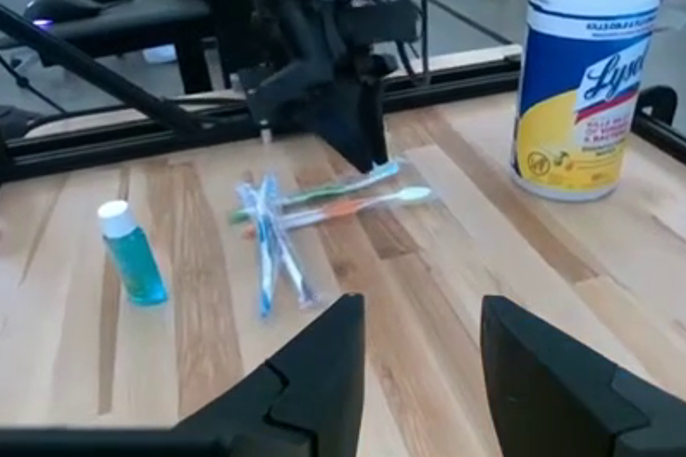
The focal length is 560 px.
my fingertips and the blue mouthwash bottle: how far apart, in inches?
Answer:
14.5 inches
